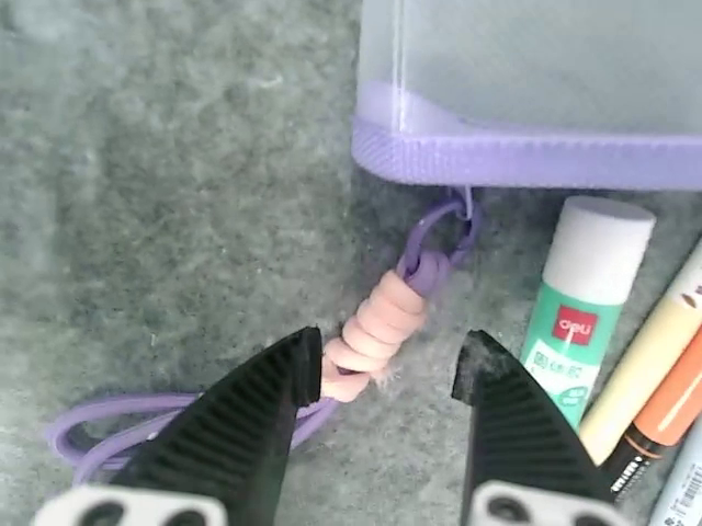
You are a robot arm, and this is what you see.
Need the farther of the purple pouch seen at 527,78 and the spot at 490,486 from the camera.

the purple pouch seen at 527,78

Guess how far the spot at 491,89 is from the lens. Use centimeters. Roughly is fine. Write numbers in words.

twelve centimetres

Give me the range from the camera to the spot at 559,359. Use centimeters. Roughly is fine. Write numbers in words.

thirteen centimetres

